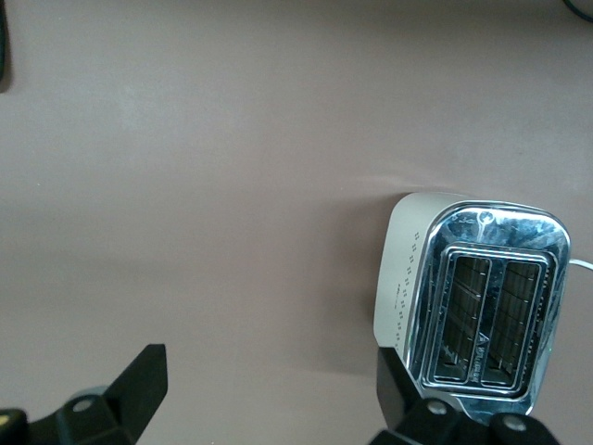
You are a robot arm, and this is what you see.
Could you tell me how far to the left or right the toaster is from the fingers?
19.6 cm to the right, more or less.
